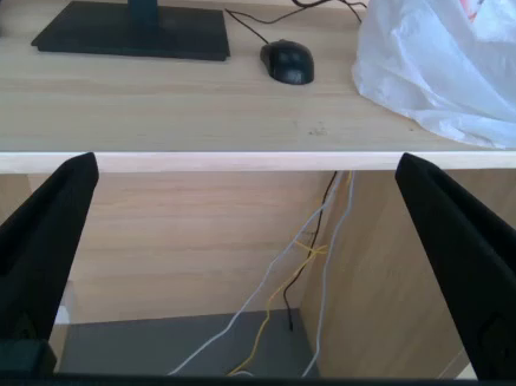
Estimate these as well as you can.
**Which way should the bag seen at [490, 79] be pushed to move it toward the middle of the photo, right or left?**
left

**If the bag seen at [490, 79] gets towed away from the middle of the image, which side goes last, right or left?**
left

